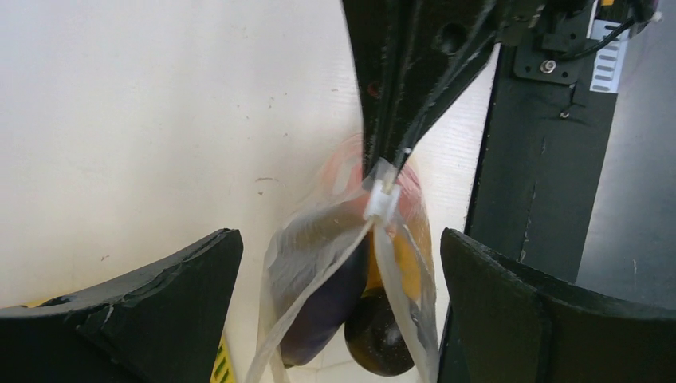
**Question:** Could you tell me how far to the left or right the white slider clip near 381,207 is from the fingers, in inches?
**Answer:** right 0.6 inches

